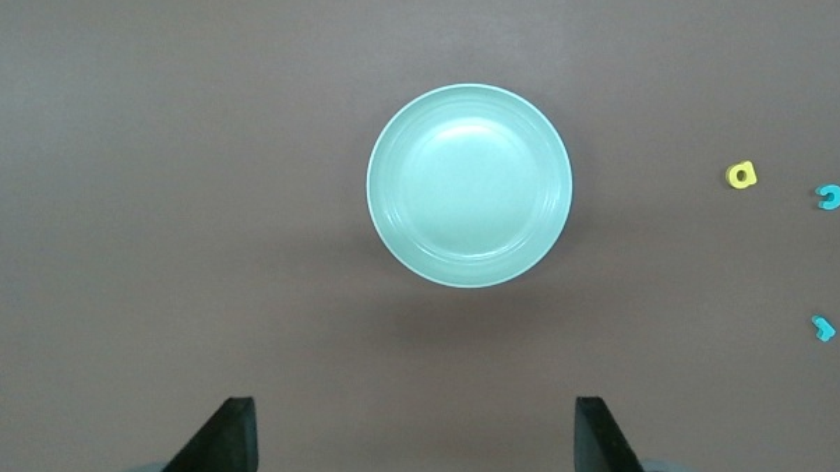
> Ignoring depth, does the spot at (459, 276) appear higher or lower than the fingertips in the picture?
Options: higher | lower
higher
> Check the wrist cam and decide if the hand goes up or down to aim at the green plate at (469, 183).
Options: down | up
up
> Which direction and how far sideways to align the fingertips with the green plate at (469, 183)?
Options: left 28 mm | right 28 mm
right 28 mm
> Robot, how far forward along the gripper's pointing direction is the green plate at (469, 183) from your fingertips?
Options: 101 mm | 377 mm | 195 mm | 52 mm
377 mm
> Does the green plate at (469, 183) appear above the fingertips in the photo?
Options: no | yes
yes
